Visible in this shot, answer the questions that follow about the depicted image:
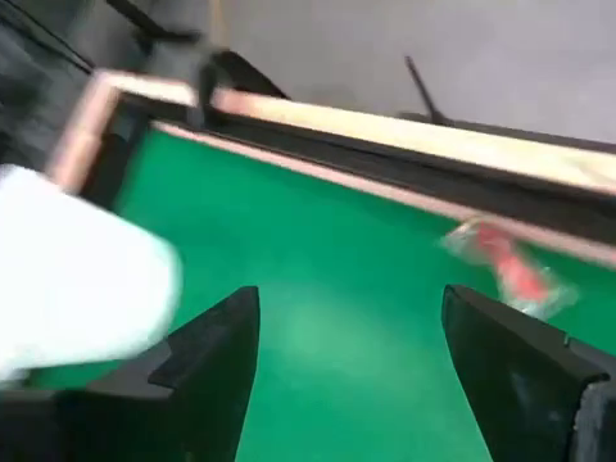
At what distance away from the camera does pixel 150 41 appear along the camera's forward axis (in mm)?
2411

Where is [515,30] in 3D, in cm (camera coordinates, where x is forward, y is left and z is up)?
(117.7, -59.8, 58.0)

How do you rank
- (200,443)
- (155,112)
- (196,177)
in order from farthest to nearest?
(155,112) → (196,177) → (200,443)

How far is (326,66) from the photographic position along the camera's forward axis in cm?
158.5

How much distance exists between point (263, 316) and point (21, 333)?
0.542ft

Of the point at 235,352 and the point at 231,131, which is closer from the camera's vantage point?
the point at 235,352

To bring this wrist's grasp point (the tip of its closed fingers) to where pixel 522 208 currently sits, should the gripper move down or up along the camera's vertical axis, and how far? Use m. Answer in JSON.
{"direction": "up", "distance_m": 0.030}

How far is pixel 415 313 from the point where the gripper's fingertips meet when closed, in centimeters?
13.6

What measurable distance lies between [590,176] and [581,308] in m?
0.062

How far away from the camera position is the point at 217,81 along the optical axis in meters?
0.373

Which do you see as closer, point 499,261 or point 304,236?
point 499,261

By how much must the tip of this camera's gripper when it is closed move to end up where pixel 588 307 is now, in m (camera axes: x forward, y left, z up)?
(0.078, -0.116, -0.017)

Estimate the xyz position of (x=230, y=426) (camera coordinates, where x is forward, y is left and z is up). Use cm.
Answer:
(8.1, 1.5, -3.8)

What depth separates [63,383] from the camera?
41.8 cm

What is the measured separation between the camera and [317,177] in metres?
0.303

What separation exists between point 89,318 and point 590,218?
32.6cm

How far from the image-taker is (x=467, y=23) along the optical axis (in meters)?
1.276

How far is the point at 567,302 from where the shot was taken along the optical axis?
0.631 feet

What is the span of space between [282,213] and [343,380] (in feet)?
0.420

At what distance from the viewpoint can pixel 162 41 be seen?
2436mm

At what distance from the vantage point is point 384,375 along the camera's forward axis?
0.233 meters

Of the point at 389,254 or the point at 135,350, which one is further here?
the point at 135,350

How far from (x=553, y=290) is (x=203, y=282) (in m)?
0.251

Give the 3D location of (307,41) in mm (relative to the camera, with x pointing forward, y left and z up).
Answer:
(1695, 2, 772)

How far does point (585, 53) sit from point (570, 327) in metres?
1.152

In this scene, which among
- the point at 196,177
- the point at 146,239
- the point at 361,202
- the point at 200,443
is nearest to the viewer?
the point at 200,443

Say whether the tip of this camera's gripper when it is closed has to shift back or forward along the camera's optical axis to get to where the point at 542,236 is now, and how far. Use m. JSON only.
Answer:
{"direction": "forward", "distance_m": 0.092}
